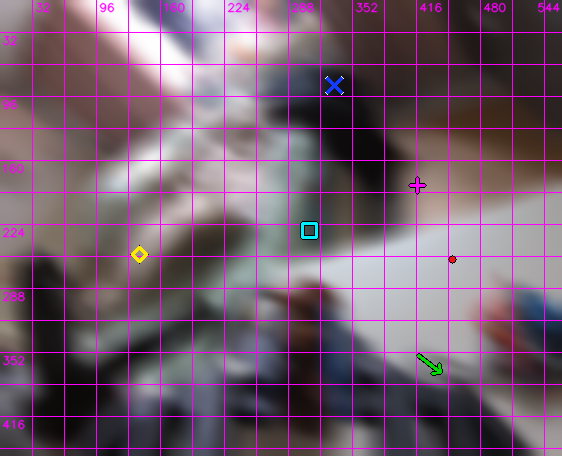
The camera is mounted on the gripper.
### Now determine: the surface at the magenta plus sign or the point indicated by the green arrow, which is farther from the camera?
The surface at the magenta plus sign

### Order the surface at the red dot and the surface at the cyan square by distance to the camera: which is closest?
The surface at the red dot

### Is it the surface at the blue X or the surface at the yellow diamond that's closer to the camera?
The surface at the yellow diamond

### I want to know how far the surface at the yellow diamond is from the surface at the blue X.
90.7 centimeters

